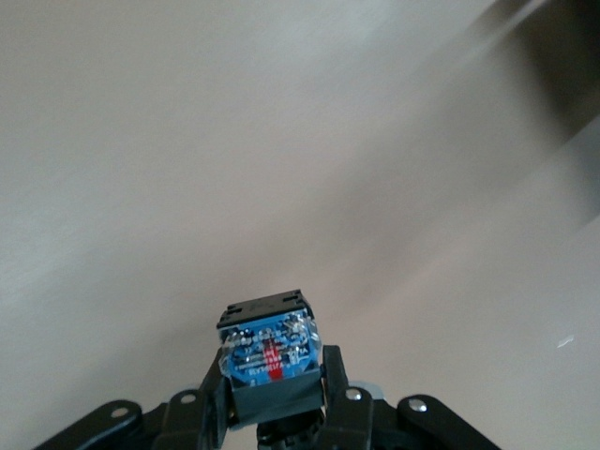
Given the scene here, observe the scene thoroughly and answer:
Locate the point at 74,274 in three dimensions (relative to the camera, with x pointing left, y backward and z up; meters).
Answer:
(0.146, -0.230, -0.029)

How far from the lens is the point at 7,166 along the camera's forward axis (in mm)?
211

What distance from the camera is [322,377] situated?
134 millimetres

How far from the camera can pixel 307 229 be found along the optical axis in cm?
25.2

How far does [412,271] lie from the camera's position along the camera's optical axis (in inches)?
10.79

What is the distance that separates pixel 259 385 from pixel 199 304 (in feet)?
0.44

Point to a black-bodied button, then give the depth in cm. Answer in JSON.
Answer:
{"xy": [270, 356], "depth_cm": 12.9}

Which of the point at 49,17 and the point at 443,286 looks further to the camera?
the point at 443,286

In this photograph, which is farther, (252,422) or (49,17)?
(49,17)

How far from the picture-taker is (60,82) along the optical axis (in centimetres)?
20.8

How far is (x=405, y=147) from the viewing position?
0.833 ft

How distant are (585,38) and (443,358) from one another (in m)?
0.26

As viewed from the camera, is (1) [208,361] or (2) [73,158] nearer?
(2) [73,158]

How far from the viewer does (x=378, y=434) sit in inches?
4.14

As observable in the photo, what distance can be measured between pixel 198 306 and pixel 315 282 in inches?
3.27

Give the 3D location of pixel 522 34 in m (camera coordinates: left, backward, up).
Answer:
(-0.154, -0.252, 0.136)

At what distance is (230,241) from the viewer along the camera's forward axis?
0.801ft

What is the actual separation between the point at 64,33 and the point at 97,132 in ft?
0.18
